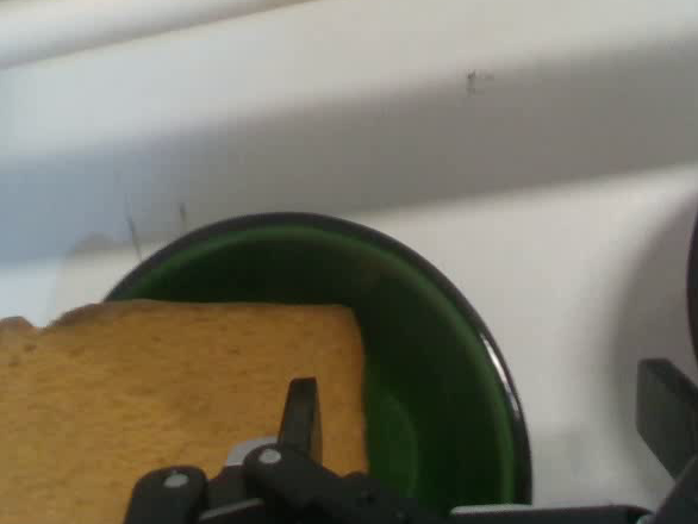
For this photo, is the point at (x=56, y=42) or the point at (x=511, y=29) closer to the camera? point at (x=56, y=42)
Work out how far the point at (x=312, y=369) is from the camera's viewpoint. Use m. 0.216
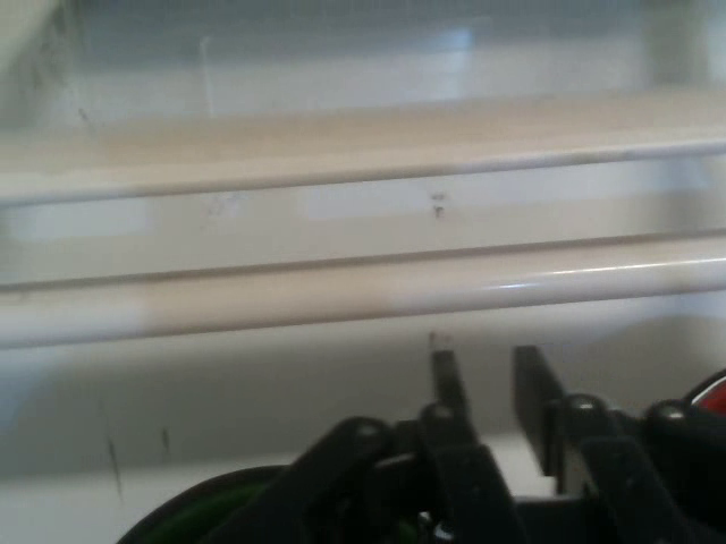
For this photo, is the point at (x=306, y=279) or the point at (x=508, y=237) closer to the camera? point at (x=306, y=279)
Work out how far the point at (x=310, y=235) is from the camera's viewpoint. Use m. 0.350
